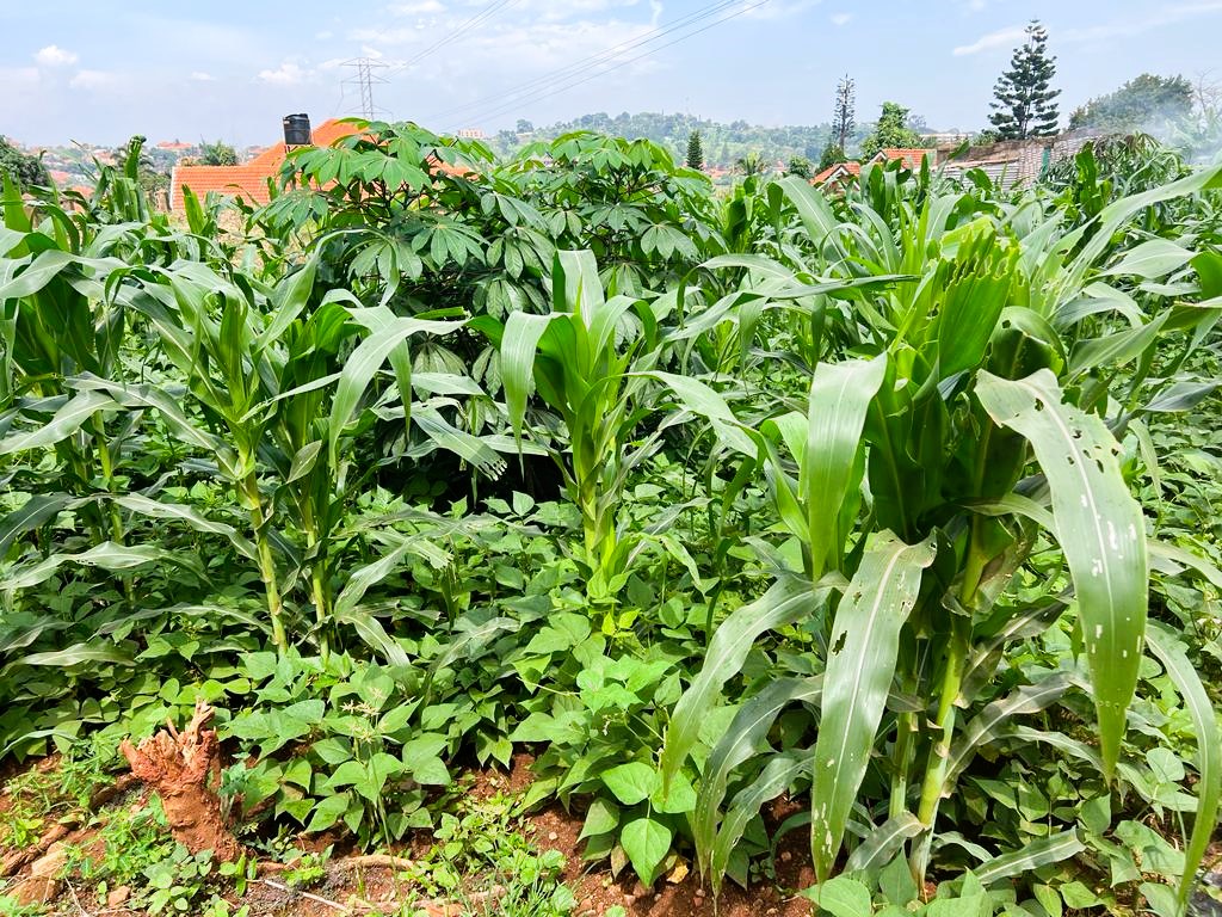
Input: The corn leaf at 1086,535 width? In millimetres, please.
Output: Somewhere near 103 millimetres.
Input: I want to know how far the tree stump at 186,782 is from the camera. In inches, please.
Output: 49.5 inches, roughly.
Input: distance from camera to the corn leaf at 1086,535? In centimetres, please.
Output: It's 109.0 centimetres away.
